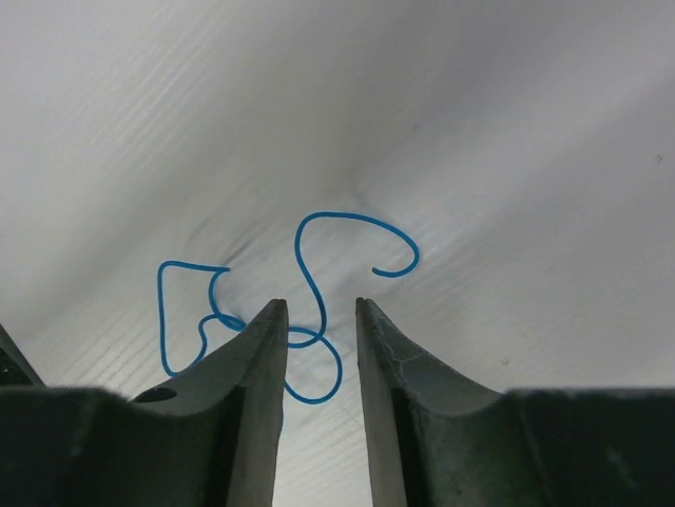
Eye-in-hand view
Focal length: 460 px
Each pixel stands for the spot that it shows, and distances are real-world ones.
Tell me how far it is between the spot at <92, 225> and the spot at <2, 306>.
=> 2.7 inches
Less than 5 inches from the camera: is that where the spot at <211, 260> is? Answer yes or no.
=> no
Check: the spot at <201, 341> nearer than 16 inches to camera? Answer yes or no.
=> yes
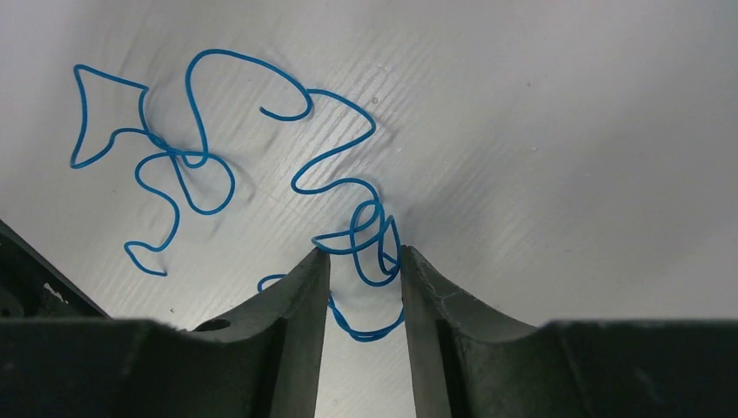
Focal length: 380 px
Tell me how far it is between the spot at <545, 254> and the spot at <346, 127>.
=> 3.9 inches
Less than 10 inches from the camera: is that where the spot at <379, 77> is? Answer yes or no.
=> yes
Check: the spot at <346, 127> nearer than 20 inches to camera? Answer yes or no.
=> yes
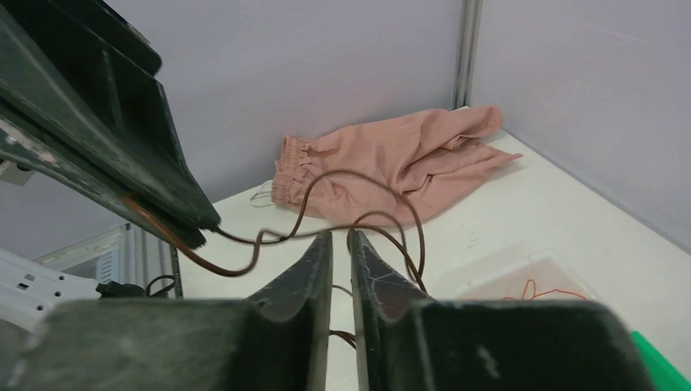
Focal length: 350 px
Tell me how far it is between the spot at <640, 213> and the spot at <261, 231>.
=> 24.9 inches
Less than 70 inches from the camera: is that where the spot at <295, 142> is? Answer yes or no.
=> yes
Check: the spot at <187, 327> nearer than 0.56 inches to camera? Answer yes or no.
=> no
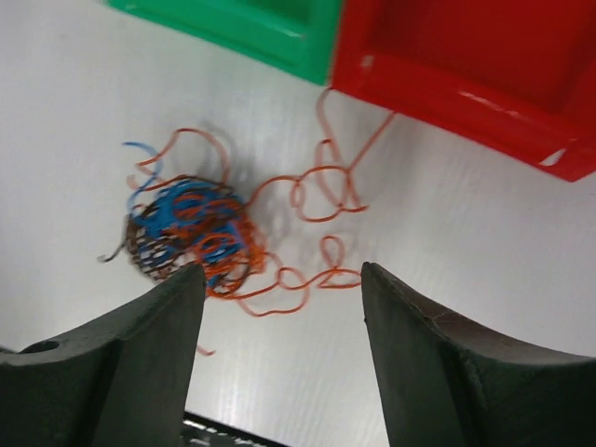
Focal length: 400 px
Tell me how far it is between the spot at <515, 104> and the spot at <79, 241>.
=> 11.3 inches
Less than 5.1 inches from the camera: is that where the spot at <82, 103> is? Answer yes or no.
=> no
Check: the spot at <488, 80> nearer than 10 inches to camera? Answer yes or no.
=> yes
